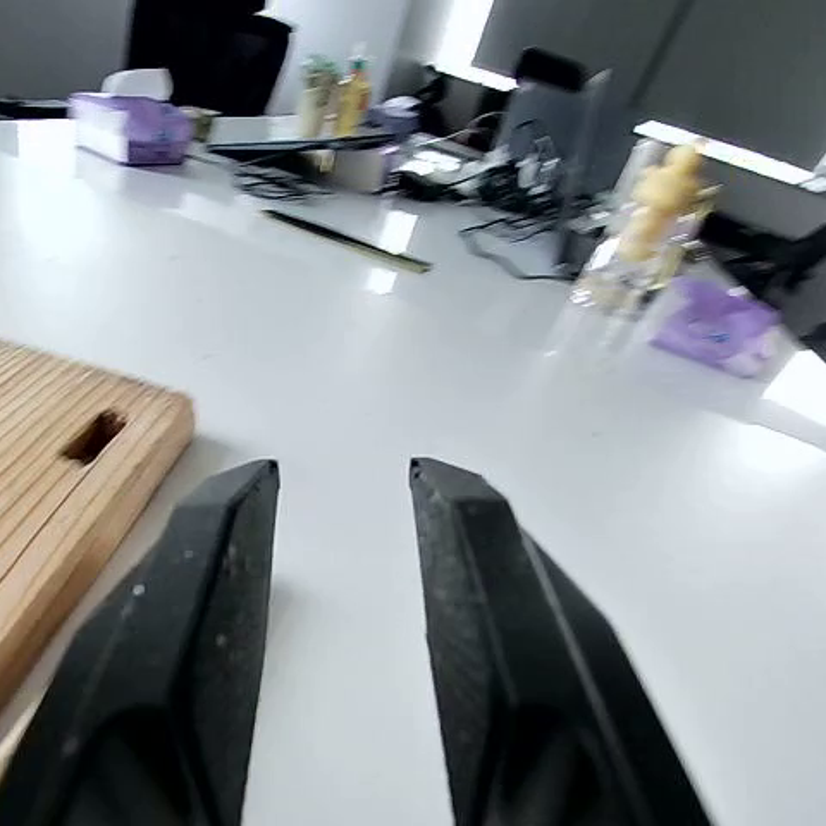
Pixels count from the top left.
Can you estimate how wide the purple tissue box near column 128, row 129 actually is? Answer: 8 cm
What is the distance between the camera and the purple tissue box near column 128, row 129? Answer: 65 cm
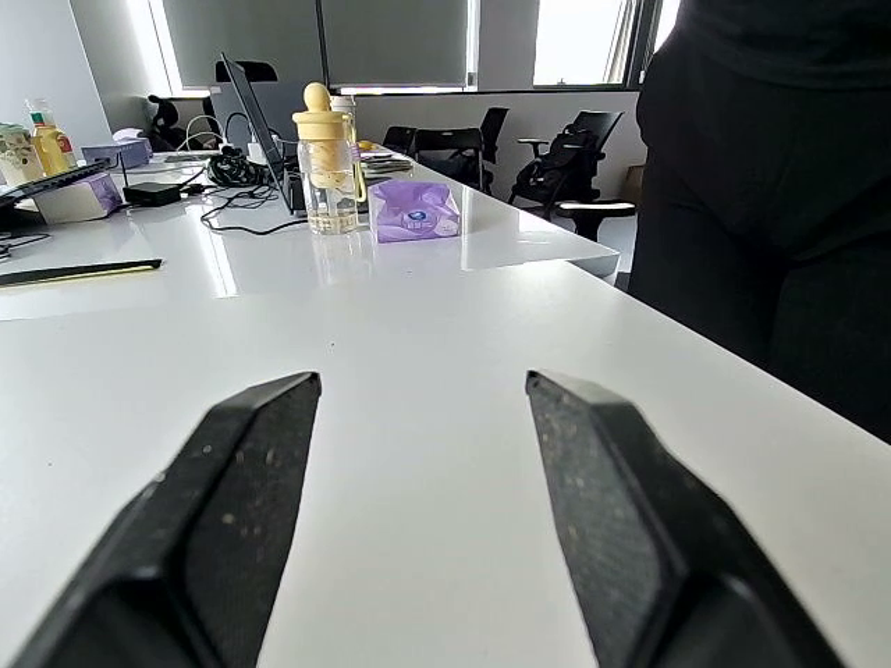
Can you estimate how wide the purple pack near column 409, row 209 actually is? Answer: 8 cm
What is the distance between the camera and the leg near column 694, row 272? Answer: 46 cm
